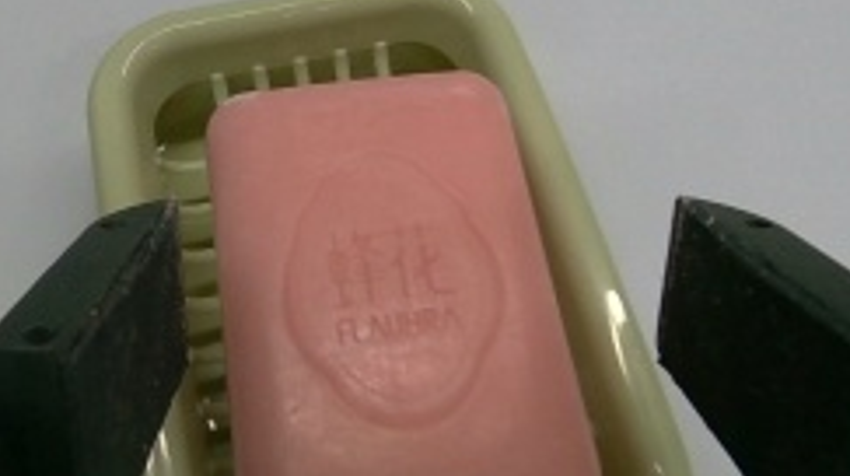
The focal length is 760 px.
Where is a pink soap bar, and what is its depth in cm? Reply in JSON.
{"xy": [397, 313], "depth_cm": 11.4}
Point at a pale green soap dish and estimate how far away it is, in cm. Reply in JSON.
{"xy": [624, 313], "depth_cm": 13.0}
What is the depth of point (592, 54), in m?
0.19
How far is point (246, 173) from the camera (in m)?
0.12
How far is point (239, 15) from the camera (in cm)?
15.2
